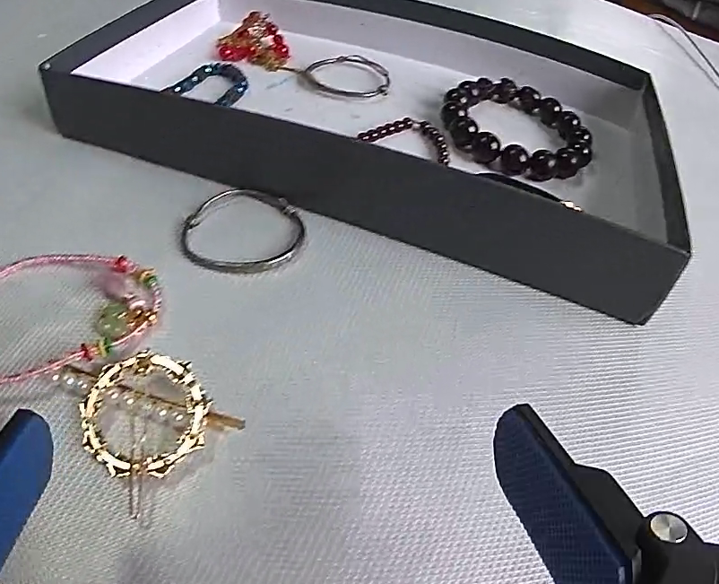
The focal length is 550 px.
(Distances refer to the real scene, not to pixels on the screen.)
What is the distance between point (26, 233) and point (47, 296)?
0.133 feet

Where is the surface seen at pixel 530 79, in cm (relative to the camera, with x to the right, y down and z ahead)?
(10.9, -12.7, 31.1)

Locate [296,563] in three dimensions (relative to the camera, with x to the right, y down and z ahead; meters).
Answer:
(-0.015, 0.073, 0.135)

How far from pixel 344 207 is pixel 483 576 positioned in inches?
5.69

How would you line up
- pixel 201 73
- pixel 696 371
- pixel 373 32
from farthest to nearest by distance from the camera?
pixel 373 32 > pixel 201 73 > pixel 696 371

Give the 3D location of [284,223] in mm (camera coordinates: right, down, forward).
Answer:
(-30, -27, 220)

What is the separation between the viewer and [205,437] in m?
0.156

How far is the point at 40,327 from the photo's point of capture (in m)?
0.172

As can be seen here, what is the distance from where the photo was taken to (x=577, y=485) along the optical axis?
0.085m

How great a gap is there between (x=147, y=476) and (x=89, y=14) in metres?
0.386

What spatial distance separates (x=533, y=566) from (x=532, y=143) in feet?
0.693

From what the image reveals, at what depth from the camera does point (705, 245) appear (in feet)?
0.806

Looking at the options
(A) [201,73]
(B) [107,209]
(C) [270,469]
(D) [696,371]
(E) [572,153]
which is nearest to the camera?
(C) [270,469]

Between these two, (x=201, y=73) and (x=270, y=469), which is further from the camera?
(x=201, y=73)

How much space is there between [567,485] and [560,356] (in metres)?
0.112

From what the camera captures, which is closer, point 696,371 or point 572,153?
point 696,371

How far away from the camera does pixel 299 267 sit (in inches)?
8.09

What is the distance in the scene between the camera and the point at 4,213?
0.208 metres

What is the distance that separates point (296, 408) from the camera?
0.546ft

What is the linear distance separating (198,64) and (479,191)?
0.683 ft

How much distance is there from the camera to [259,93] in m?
0.282

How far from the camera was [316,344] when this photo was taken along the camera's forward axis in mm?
183

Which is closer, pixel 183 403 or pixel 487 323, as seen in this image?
pixel 183 403
